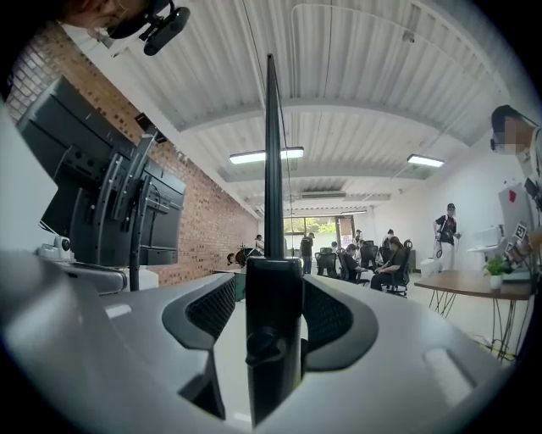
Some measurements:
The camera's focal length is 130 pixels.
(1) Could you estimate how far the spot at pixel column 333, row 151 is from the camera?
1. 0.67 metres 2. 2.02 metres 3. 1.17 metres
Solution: 2.
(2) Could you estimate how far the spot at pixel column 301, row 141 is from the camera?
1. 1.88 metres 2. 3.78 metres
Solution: 1.
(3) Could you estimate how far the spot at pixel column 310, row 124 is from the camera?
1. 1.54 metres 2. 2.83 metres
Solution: 1.
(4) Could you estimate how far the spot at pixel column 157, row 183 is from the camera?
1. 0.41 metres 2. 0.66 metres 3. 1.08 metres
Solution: 2.
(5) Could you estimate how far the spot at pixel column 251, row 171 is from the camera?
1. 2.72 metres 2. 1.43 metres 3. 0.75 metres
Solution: 1.
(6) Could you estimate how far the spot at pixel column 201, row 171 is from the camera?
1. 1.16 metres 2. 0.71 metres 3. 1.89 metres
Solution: 3.
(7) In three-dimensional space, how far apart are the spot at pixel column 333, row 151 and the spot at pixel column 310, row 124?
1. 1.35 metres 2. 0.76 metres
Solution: 2.
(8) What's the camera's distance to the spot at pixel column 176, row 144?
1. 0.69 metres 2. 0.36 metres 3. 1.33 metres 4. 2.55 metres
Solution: 3.
